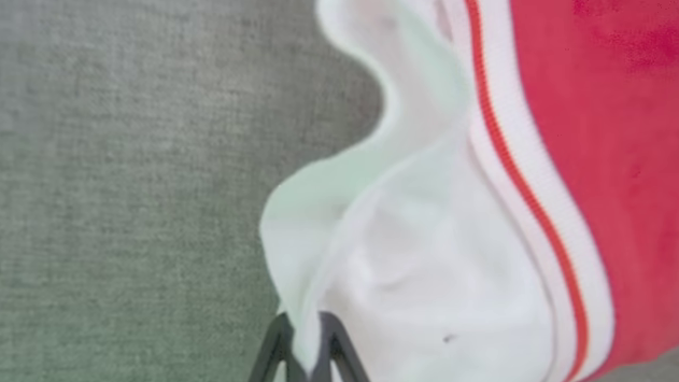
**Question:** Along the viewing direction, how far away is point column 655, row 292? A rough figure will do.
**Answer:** 16cm

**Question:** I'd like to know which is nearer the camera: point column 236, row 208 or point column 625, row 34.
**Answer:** point column 236, row 208

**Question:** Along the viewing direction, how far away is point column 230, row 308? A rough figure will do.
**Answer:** 12cm

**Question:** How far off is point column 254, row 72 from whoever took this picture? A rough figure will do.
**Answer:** 13cm

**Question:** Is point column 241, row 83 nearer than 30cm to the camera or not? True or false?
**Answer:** true

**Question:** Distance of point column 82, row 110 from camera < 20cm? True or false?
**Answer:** true

